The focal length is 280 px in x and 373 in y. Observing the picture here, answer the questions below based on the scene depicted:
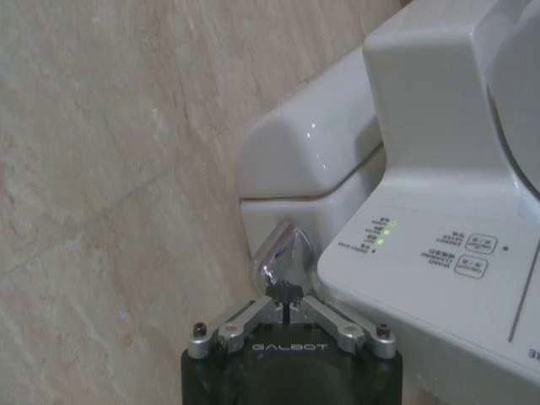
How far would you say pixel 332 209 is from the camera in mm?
312

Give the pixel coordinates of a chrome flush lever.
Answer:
(286, 253)

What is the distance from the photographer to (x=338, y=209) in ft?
1.023
